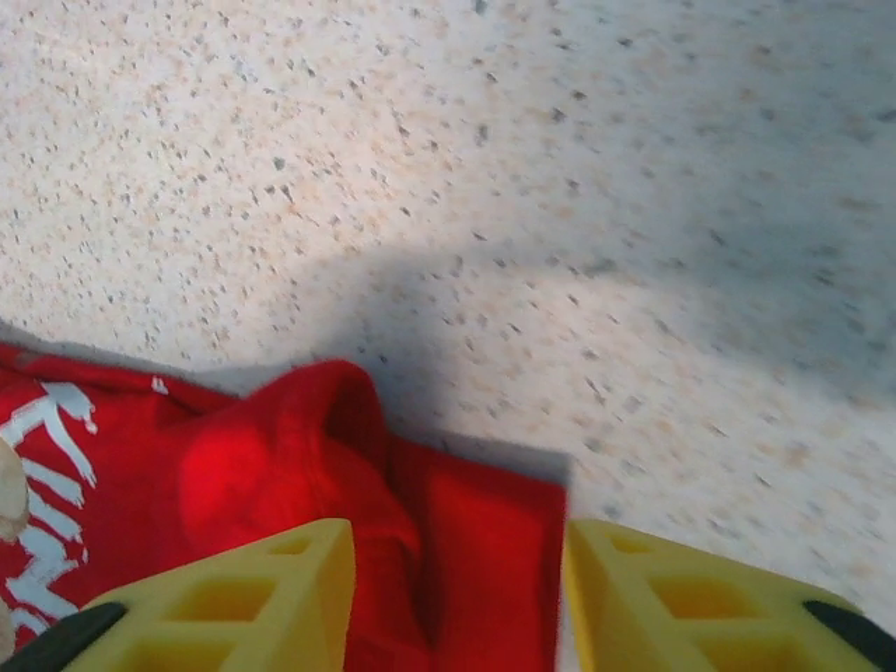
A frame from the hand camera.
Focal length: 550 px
Q1. How much lateral travel brings the tool tip in line with the red cloth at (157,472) in cm? Return JSON. Count right as positive.
A1. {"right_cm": -10.7}

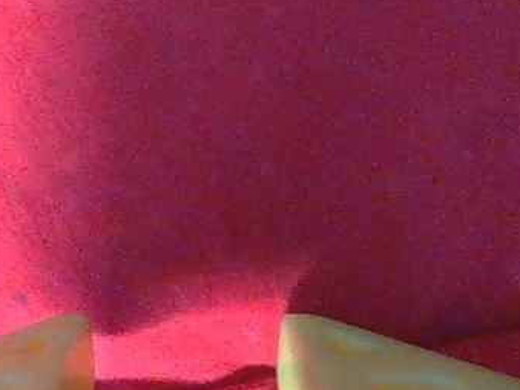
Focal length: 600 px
Q2. How much lateral travel brings the tool tip in line with the red cloth at (172,40) in cm? Return JSON. Count right as positive.
A2. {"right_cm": -0.2}

